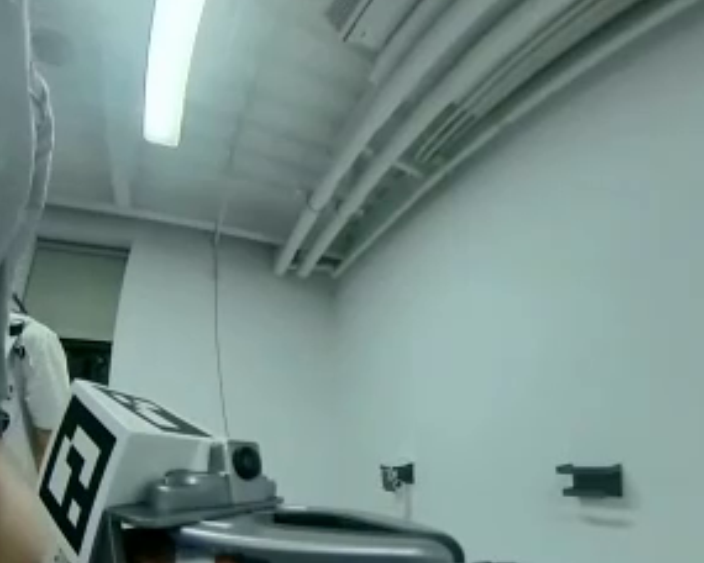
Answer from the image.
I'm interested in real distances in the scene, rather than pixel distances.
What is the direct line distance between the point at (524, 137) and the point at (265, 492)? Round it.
Around 158 centimeters, point to point.
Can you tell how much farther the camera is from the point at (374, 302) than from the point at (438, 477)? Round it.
Looks like 92 centimeters.
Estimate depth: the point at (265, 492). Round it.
Approximately 19 centimeters.
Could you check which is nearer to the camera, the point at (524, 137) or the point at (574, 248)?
Pretty sure it's the point at (574, 248).
